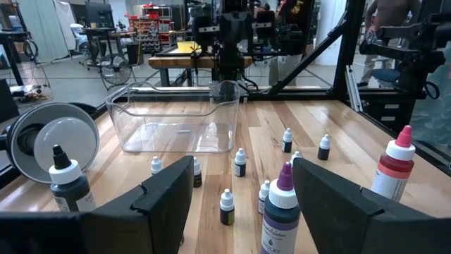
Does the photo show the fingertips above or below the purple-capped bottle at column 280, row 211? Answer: above
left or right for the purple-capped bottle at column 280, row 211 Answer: right
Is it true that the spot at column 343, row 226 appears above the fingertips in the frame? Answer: no
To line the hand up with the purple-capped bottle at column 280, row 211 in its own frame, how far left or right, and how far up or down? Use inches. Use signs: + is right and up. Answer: 1.3, -2.7
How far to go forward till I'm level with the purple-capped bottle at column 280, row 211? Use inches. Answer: 2.0
